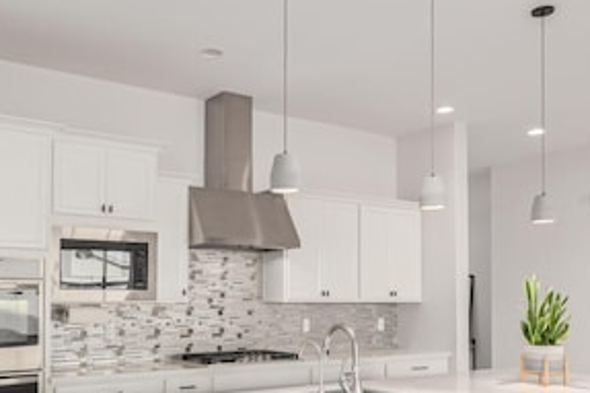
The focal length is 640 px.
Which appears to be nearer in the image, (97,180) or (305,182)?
(97,180)

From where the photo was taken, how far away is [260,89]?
16.5 feet

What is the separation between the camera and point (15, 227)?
143 inches

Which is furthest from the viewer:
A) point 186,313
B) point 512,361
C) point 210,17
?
point 512,361

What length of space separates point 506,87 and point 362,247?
1.66 metres

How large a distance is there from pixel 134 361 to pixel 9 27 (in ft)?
7.51

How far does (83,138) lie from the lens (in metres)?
4.06

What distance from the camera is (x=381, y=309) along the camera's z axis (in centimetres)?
625

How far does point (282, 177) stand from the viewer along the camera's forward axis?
120 inches

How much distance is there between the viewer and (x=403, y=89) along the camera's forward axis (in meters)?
5.10

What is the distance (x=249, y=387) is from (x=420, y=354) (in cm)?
180

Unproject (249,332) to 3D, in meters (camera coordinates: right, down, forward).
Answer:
(-0.38, 1.12, 5.18)

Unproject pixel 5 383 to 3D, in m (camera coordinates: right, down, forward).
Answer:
(-1.64, 1.05, 3.38)

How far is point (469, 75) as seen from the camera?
15.7 ft

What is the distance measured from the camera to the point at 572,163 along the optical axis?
23.2ft

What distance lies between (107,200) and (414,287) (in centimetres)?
310

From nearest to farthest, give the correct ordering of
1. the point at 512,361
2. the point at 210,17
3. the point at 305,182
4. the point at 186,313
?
1. the point at 210,17
2. the point at 186,313
3. the point at 305,182
4. the point at 512,361

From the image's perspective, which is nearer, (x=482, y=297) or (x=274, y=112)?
(x=274, y=112)

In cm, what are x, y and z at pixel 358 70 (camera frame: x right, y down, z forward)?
(42, -84, 468)

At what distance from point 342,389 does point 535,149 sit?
4658 millimetres

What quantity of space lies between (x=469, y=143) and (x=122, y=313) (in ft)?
12.8

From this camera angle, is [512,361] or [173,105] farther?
[512,361]

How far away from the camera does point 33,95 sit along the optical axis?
14.3 feet
